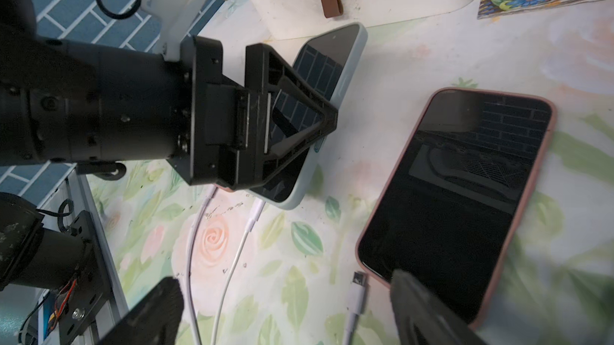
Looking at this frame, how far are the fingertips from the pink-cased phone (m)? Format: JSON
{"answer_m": 0.158}
